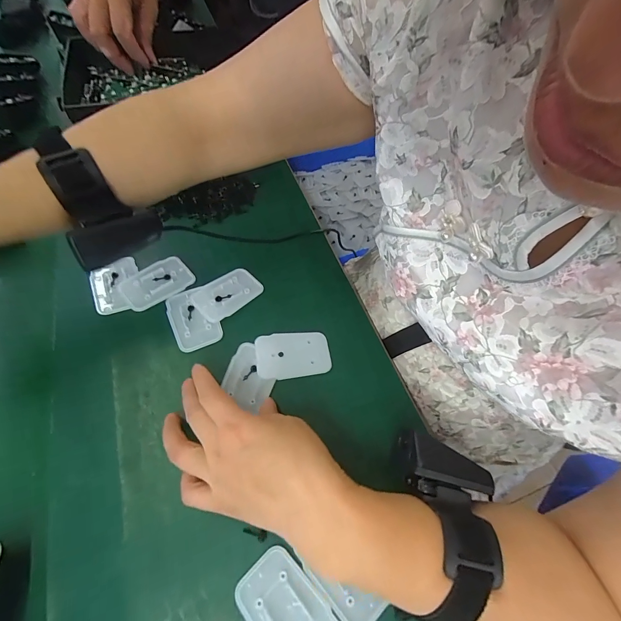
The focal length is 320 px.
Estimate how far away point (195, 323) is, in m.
0.318
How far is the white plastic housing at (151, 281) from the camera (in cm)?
33.6
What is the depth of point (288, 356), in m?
0.301
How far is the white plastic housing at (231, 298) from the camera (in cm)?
33.6
